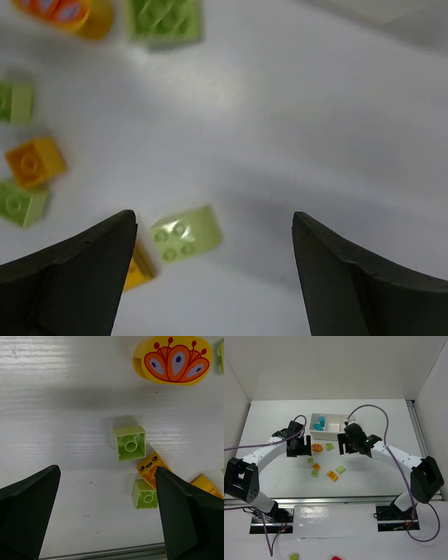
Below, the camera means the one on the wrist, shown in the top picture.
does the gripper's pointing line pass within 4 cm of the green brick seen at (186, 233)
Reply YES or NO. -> NO
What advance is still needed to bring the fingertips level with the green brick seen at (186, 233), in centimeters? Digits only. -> 4.7
